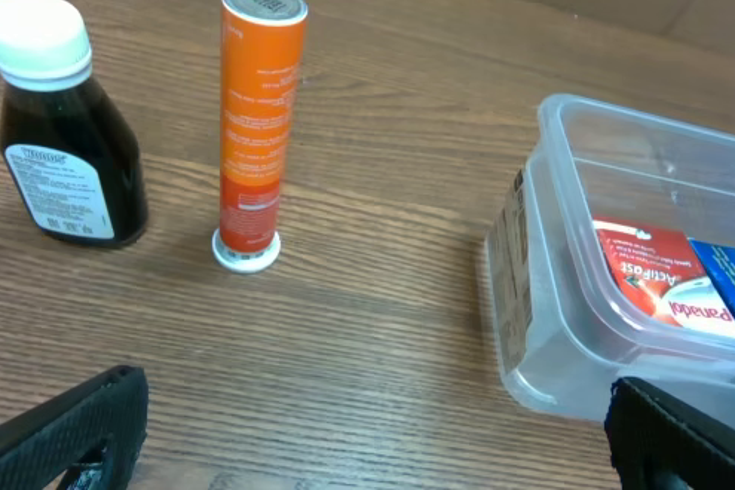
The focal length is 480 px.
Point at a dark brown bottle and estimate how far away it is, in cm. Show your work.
Position in the image: (69, 147)
Endpoints: (1, 148), (109, 99)
Span in the image = √((109 - 1)² + (148 - 99)²) = 119 px
True span ≈ 4.5 cm
Distance = focal length × true span / span in the image = 480 × 4.5 / 119 = 18.2 cm
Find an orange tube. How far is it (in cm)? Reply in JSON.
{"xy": [263, 9], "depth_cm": 15.1}
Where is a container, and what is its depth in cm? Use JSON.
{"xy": [627, 164], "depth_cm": 25.5}
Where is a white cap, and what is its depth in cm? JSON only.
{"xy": [33, 28], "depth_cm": 15.6}
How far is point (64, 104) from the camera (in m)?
0.173
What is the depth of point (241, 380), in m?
0.210
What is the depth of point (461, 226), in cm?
30.2
